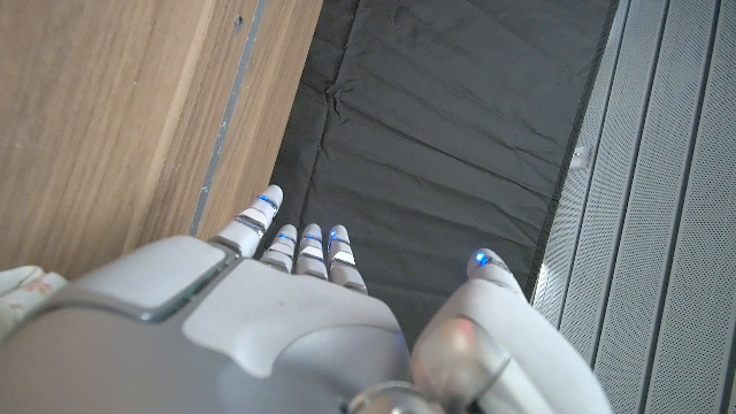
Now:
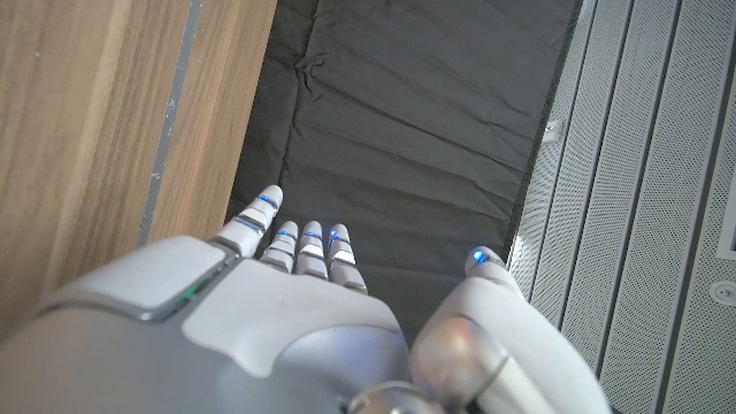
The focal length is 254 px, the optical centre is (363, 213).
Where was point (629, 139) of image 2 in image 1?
[665, 167]
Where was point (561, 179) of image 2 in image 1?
[591, 206]
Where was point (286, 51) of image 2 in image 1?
[318, 77]
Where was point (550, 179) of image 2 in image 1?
[578, 205]
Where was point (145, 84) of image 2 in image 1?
[206, 108]
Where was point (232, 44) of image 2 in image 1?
[275, 72]
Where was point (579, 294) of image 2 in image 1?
[614, 331]
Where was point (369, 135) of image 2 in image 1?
[393, 157]
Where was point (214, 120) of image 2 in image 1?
[254, 140]
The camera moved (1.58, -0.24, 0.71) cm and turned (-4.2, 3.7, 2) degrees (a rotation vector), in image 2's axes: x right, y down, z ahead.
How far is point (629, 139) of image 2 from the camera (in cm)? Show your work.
In image 1: (665, 167)
Lens distortion: small
Without the rotation = (665, 167) rotated by (4.2, -3.7, -2) degrees = (631, 142)
Parallax in y = 142 - 139 = 3 px, too small to triangulate
Depth: about 121.2 cm
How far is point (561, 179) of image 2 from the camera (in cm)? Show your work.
In image 1: (591, 206)
Lens distortion: small
Without the rotation = (591, 206) rotated by (4.2, -3.7, -2) degrees = (563, 181)
Parallax in x = 563 - 561 = 2 px, too small to triangulate
Depth: about 148.3 cm
